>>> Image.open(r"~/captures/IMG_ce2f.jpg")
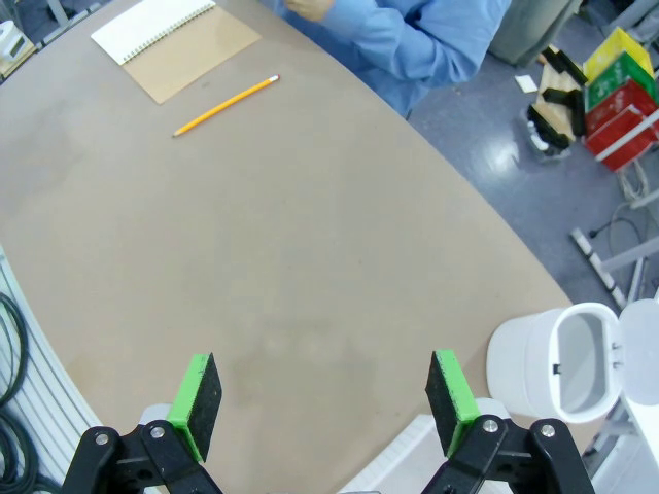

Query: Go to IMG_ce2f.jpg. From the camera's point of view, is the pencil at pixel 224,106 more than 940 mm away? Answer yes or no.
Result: no
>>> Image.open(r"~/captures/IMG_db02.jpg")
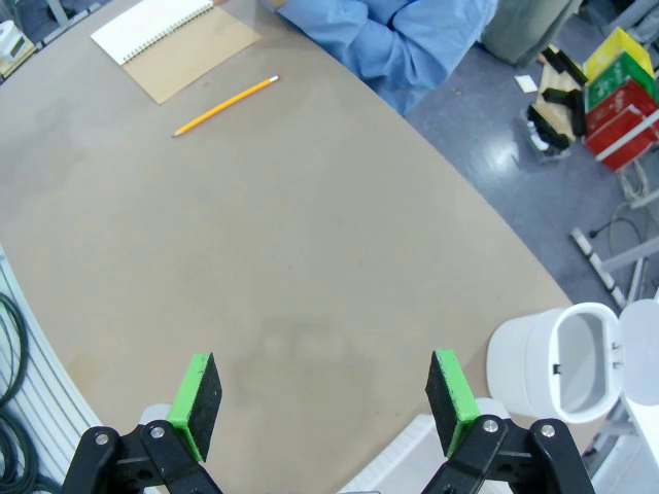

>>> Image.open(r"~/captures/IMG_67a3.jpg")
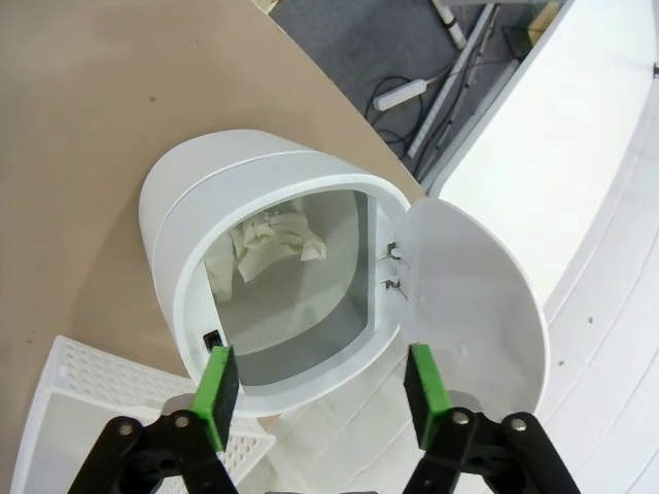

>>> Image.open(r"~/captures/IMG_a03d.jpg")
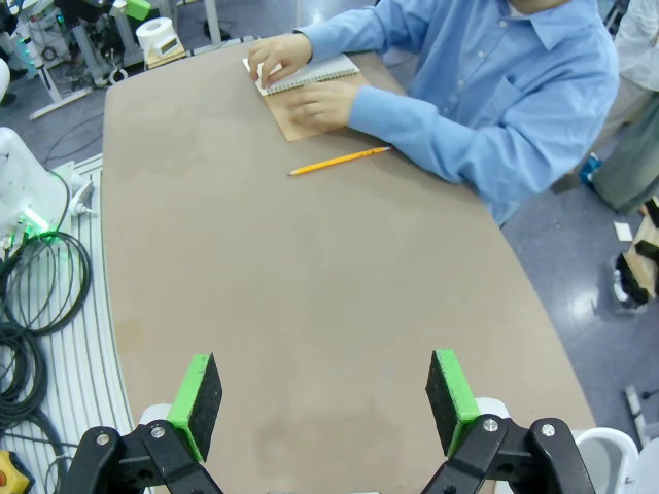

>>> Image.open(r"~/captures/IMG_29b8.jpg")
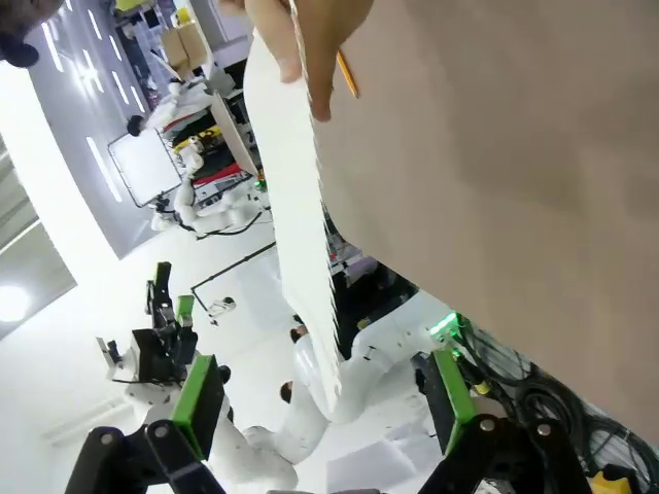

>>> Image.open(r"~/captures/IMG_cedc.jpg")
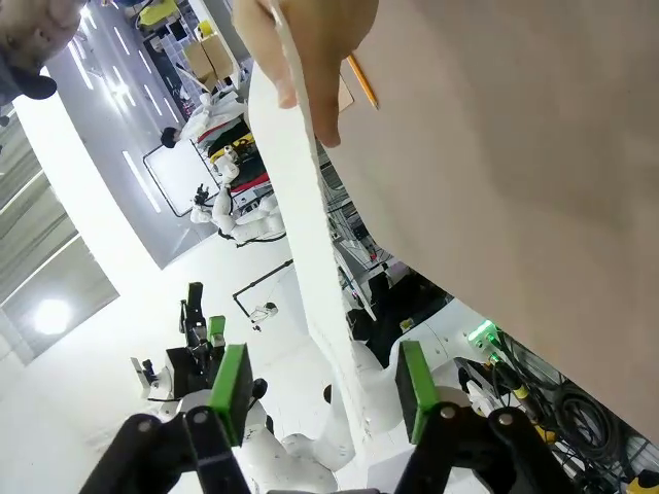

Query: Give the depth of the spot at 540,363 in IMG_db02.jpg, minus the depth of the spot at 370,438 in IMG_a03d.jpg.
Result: -77 mm
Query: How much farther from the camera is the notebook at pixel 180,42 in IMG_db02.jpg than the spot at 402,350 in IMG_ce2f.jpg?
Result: 80 mm
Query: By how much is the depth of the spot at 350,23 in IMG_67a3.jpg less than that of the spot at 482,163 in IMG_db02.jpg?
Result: 452 mm
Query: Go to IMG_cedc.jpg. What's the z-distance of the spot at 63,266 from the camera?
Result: about 3919 mm
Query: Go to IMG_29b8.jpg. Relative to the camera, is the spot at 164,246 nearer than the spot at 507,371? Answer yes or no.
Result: no
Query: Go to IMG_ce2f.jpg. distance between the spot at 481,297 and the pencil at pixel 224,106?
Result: about 450 mm
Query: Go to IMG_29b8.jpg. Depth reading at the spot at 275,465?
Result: about 828 mm
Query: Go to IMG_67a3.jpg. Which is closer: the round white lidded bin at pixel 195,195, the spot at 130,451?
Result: the spot at 130,451
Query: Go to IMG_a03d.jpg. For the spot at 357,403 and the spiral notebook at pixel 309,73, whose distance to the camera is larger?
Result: the spiral notebook at pixel 309,73
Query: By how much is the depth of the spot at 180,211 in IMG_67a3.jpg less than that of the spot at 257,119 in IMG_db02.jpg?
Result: 346 mm
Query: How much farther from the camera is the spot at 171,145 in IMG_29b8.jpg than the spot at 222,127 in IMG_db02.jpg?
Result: 3803 mm
